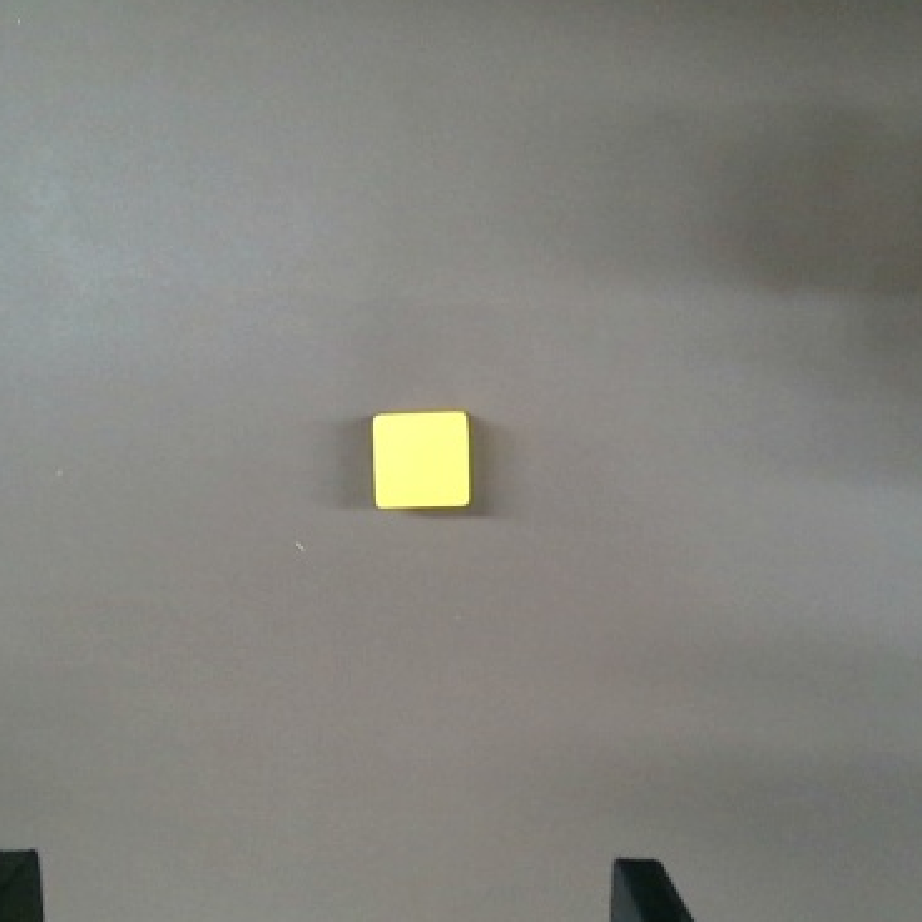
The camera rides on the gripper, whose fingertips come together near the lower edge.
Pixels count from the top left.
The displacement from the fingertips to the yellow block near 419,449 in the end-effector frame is twenty-five millimetres to the right, sixty-one millimetres up and three hundred fifty-six millimetres forward.
